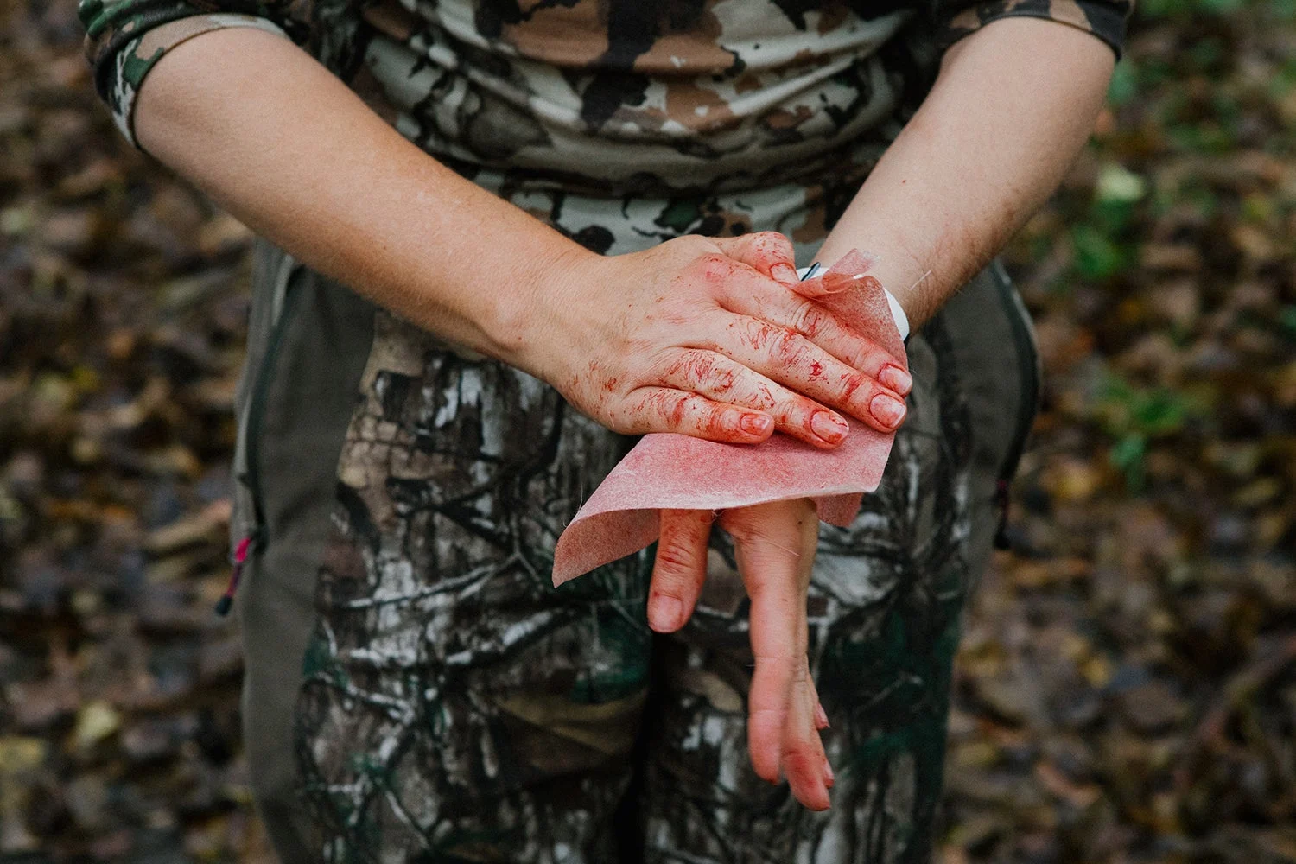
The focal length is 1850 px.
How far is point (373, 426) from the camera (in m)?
0.929
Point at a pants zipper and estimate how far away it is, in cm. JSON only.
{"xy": [253, 446], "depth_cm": 95.2}
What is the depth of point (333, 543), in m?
0.936
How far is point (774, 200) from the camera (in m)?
0.918
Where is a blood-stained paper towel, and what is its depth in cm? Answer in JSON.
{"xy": [735, 464], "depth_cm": 78.0}
